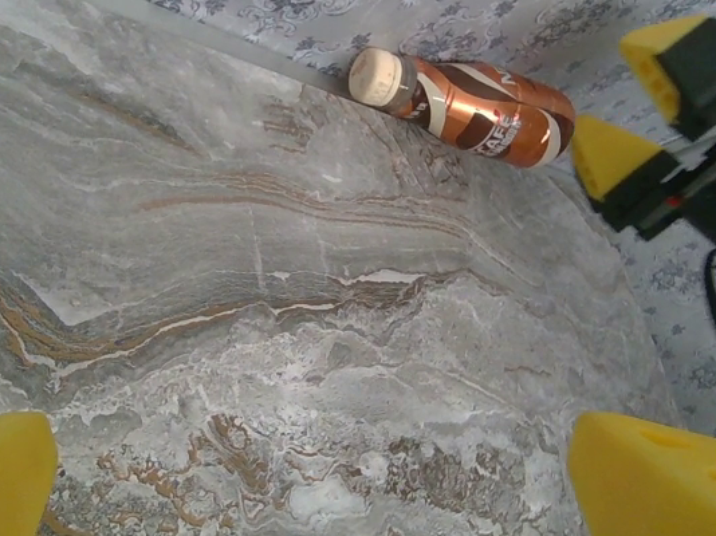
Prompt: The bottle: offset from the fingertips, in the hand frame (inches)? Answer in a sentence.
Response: Head 4.3 inches right, 0.2 inches up and 10.5 inches forward.

